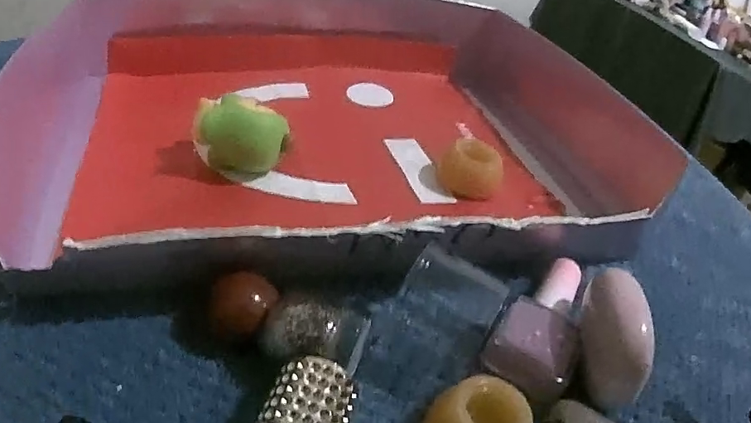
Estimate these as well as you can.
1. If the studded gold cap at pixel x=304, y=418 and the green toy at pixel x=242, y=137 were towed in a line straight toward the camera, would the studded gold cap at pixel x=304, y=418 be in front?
yes
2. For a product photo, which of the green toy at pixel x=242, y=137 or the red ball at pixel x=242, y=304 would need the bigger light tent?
the green toy
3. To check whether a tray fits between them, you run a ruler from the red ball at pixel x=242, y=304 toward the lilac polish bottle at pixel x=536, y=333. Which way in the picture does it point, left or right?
right
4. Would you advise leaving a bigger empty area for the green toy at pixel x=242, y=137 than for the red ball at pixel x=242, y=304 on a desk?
yes
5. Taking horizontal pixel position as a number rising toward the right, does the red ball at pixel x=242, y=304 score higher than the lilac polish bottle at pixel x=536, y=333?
no
